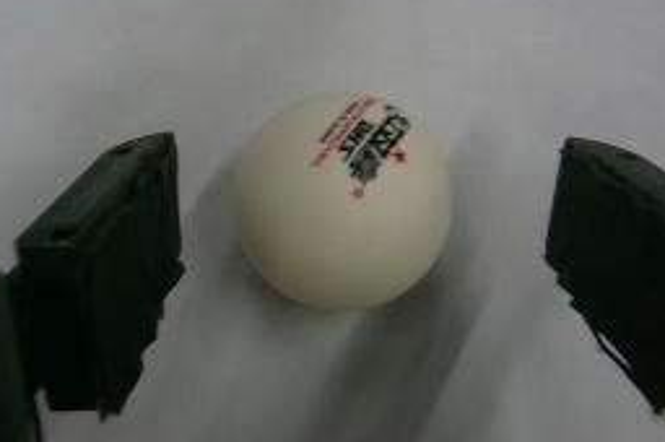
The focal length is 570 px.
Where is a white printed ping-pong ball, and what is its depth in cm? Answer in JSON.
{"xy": [344, 201], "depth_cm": 8.9}
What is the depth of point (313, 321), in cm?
12.1
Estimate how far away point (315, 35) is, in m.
0.141
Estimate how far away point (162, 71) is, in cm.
13.6
